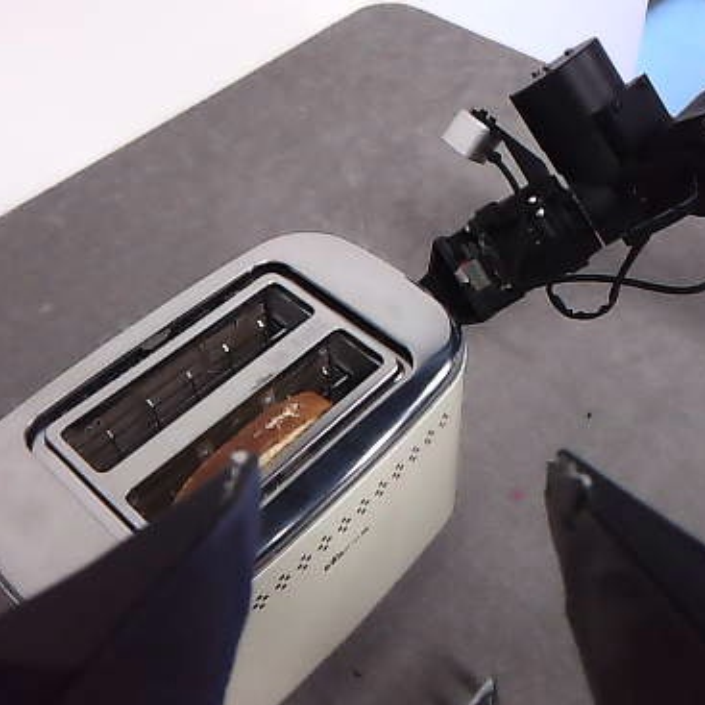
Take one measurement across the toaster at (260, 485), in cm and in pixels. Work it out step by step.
True size ~ 21.8 cm
Opposite edges: (114, 339), (377, 602)
Size in the image = sqrt((377 - 114)**2 + (602 - 339)**2) = 372 px
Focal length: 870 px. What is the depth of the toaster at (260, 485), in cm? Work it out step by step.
Depth = focal length * true size / size in the image = 870 * 21.8 / 372 = 51.0 cm
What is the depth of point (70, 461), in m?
0.421
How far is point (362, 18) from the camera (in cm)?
106.4
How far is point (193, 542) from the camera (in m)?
0.100
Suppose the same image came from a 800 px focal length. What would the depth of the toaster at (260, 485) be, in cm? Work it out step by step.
Depth = focal length * true size / size in the image = 800 * 21.8 / 372 = 46.9 cm
